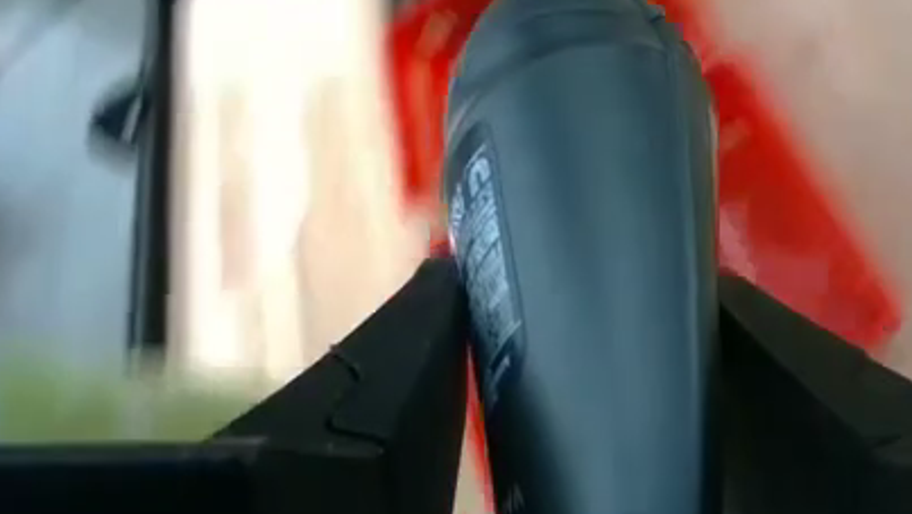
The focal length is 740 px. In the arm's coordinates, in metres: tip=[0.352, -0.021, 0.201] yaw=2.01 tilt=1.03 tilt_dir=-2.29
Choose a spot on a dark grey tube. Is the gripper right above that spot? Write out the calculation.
Dark grey tube: pixel (582, 136)
Going straight down, the gripper lands at: (576, 293)
Offset right in the picture ≈ 0.020 m
Offset up in the picture ≈ 0.002 m
Picture right, in the arm's axes = (cos(yaw), sin(yaw)) = (cos(2.01), sin(2.01)) = (-0.425, 0.905)
Picture up, in the arm's axes = (-sin(yaw), cos(yaw)) = (-0.905, -0.425)
Move = offset right × picture right + offset up × picture up = 0.020 × (-0.425, 0.905) + 0.002 × (-0.905, -0.425) = (-0.010, 0.017) m
Goal = tip + move = (0.352, -0.021) + (-0.010, 0.017) = (0.342, -0.004) m
Length of the move = √((-0.010)² + 0.017²) = 0.01972 m
Lined up (within 0.02 m)? 0.01972 < 0.02, so yes
